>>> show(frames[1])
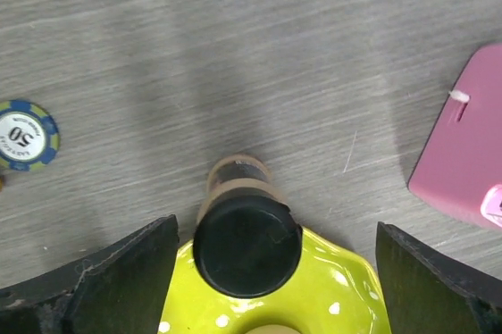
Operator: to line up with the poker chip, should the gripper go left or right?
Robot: left
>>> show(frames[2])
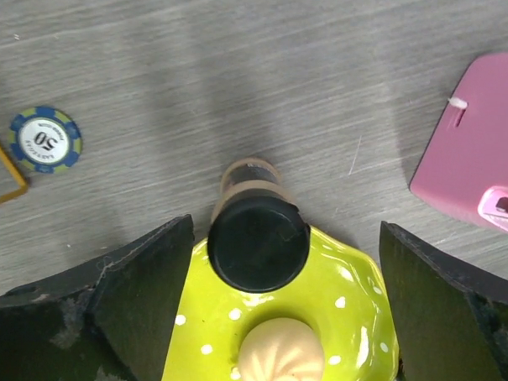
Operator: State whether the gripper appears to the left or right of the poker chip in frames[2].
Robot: right
